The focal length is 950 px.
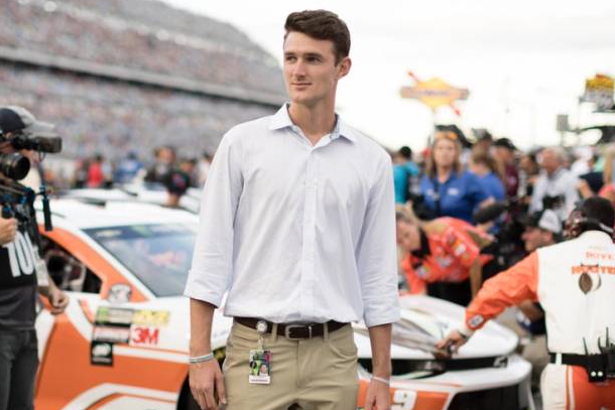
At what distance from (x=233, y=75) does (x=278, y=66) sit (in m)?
11.3

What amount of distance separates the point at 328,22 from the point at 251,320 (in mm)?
863

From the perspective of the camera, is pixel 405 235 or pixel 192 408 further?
pixel 405 235

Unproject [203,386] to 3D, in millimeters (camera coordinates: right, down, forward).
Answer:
(-285, 496, 2558)

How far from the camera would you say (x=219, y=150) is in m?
2.58

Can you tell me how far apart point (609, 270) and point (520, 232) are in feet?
15.4

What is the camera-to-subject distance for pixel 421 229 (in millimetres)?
6592

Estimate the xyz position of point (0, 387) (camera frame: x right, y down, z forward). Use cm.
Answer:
(-130, 77, 391)

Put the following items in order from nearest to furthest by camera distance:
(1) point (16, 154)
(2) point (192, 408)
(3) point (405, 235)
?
(1) point (16, 154) < (2) point (192, 408) < (3) point (405, 235)

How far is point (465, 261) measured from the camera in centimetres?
662

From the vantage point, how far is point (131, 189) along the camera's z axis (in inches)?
587

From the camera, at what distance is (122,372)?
4.90 metres

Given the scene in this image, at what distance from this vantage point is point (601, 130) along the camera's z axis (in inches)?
508

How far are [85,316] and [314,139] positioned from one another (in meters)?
2.76

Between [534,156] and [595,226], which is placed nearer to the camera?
[595,226]

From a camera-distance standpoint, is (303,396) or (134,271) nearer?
(303,396)

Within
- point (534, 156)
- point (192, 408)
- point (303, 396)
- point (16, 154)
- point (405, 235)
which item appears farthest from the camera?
point (534, 156)

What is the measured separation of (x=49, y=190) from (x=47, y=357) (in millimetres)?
1186

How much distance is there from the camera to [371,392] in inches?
109

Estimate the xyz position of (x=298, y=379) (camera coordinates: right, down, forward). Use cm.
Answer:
(-2, 48, 262)

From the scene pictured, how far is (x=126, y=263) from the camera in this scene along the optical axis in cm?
533

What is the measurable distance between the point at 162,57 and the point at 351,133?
54.2 meters

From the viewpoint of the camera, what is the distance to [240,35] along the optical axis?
6817 centimetres
